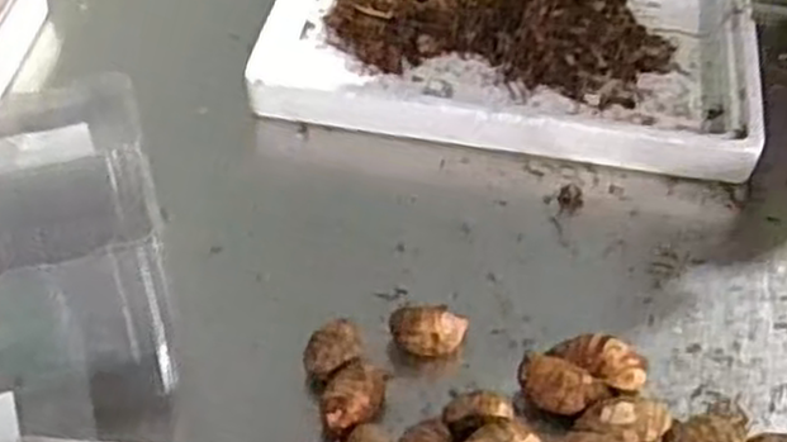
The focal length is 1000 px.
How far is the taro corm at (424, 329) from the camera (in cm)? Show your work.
Edges: (388, 327), (468, 327)
Actual span: about 6.0 cm
Span in the image = 468 - 388 = 80 px
Depth = focal length * actual span / span in the image = 1000 * 6.0 / 80 = 75.0 cm
